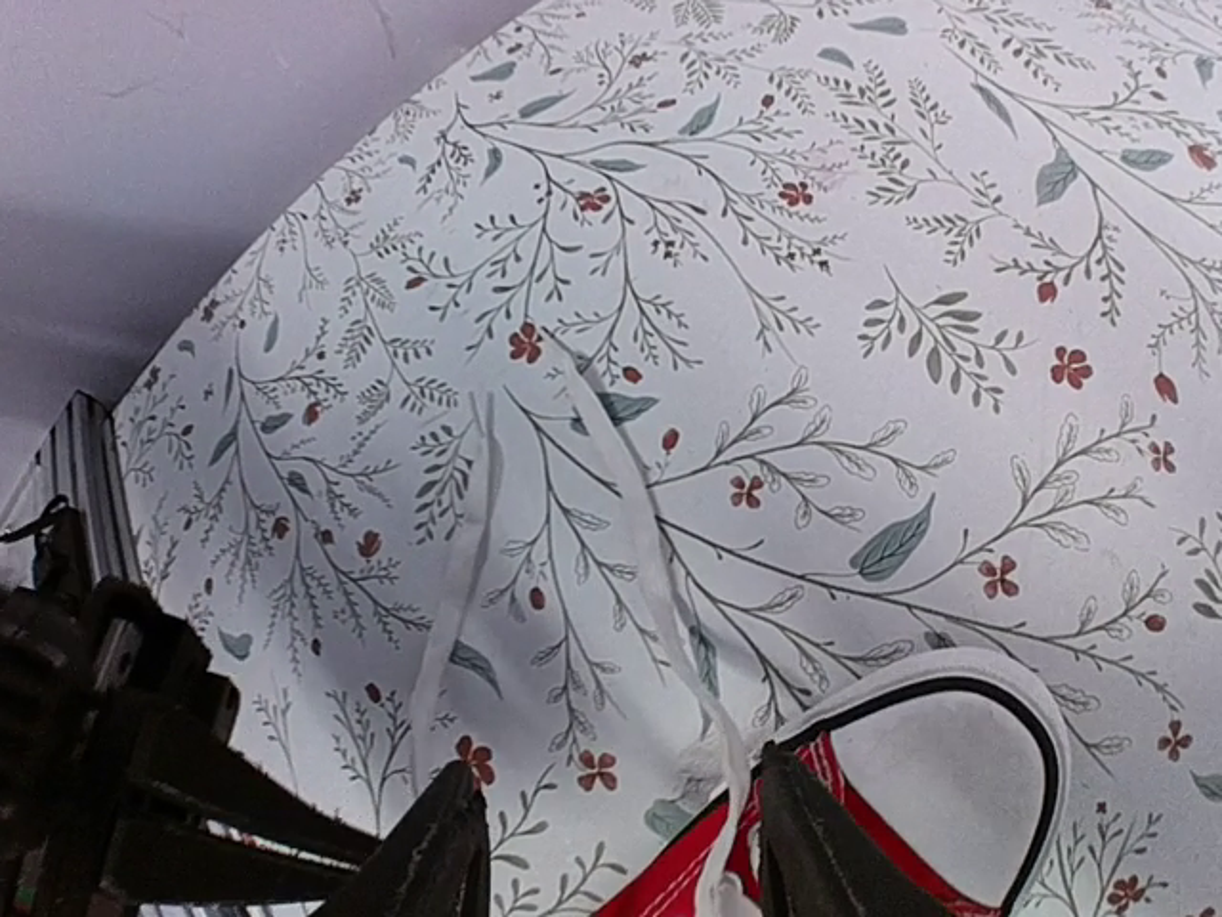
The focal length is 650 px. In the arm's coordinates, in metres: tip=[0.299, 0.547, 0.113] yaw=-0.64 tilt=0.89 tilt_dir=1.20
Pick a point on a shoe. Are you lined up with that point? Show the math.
Shoe: at (940, 753)
Where the gripper would land if lowered straight down: (728, 751)
Error right in the picture ≈ 0.057 m
Error up in the picture ≈ -0.003 m
Picture right, in the arm's axes = (cos(yaw), sin(yaw)) = (cos(-0.64), sin(-0.64)) = (0.802, -0.597)
Picture up, in the arm's axes = (-sin(yaw), cos(yaw)) = (0.597, 0.802)
Move = error right × picture right + error up × picture up = 0.057 × (0.802, -0.597) + (-0.003) × (0.597, 0.802) = (0.044, -0.036) m
Goal = tip + move = (0.299, 0.547) + (0.044, -0.036) = (0.343, 0.511) m
Length of the move = √(0.044² + (-0.036)²) = 0.057 m
Lined up (within 0.02 m)? 0.057 ≥ 0.02, so no
